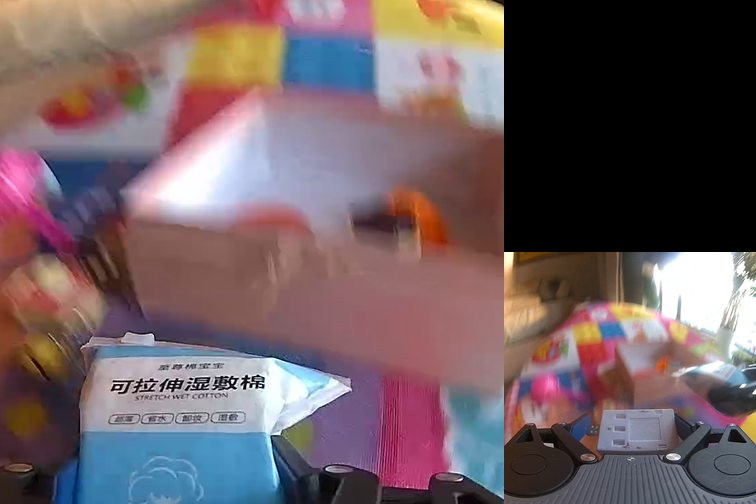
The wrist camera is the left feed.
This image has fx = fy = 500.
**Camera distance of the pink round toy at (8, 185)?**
Judging by eye, the pink round toy at (8, 185) is 38.0 centimetres from the camera.

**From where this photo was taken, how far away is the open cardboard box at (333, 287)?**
The camera's distance to the open cardboard box at (333, 287) comes out to 21.5 centimetres.

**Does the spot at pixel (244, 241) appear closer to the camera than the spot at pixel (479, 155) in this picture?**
Yes

